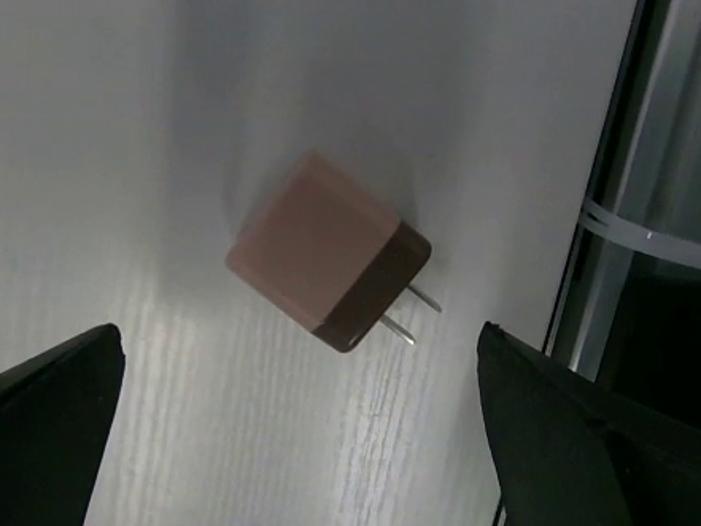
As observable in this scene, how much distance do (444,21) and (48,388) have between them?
14.3 cm

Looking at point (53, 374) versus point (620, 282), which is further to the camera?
point (620, 282)

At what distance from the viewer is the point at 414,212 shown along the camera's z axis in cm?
19.5

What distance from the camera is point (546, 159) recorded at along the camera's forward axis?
194 millimetres

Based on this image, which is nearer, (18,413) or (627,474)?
(627,474)

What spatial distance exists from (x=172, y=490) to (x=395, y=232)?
0.402 feet

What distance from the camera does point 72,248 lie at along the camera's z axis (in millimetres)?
189

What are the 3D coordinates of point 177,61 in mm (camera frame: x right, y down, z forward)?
(-50, -58, 178)

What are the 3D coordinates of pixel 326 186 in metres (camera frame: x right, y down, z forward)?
(-0.006, -0.020, 0.167)

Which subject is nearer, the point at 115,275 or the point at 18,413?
the point at 18,413

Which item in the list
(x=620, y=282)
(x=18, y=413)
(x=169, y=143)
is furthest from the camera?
(x=620, y=282)

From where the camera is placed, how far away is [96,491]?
211 mm

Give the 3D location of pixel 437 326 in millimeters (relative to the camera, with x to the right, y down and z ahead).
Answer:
(28, 21, 205)

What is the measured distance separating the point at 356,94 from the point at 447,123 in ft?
0.094

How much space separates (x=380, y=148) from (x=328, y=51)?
3.2 centimetres

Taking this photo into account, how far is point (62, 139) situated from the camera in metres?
0.181

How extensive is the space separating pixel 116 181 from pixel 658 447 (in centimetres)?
15.9

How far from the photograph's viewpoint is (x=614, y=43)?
18.7cm

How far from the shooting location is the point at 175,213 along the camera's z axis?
18.9cm

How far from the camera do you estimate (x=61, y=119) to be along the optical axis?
0.179 meters

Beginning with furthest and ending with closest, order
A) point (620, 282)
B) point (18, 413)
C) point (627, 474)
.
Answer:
point (620, 282)
point (18, 413)
point (627, 474)

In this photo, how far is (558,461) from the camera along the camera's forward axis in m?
0.099

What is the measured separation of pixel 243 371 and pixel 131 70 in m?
0.099
